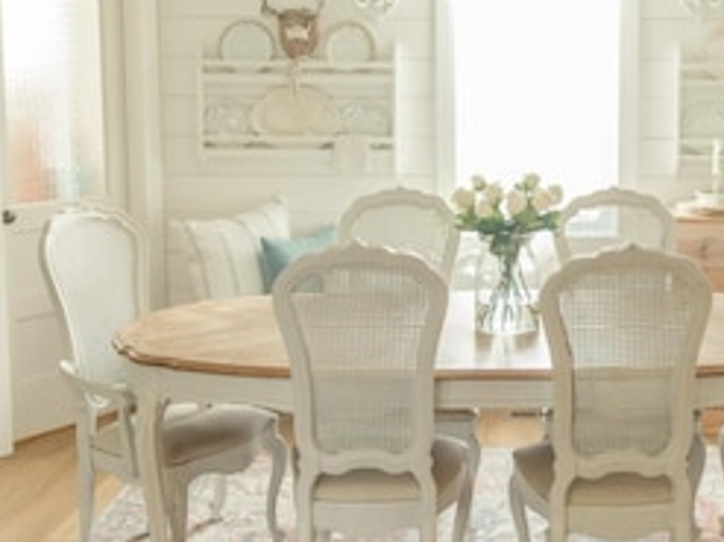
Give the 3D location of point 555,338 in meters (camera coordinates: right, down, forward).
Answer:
(0.45, 0.16, 2.83)

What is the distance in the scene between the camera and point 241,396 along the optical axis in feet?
10.4

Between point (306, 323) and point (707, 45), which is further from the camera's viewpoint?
point (707, 45)

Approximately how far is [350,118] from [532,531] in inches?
86.5

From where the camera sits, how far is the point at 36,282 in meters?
5.13

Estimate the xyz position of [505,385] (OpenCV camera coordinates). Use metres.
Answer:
(0.36, 0.28, 3.07)

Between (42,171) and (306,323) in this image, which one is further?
(42,171)

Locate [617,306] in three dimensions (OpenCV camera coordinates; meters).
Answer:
(0.59, 0.08, 2.81)

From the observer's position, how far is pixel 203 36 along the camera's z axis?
5430 mm

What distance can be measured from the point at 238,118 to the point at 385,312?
2.74 meters

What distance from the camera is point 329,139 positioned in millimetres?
5417

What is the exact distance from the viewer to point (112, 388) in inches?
139

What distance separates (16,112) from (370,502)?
266 centimetres

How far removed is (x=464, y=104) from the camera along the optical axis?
5354 millimetres

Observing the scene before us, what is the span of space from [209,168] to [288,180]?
349 mm

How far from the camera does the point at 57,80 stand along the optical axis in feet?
16.9

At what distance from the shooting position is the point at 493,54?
5314 millimetres

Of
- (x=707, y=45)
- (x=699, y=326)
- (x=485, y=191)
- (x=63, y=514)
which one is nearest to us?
(x=699, y=326)

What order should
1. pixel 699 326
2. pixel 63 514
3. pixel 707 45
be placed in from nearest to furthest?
pixel 699 326
pixel 63 514
pixel 707 45

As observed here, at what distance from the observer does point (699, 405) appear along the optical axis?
2953 millimetres

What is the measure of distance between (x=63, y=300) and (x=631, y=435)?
5.34ft

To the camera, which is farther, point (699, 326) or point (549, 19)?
point (549, 19)

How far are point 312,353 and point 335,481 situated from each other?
1.18ft
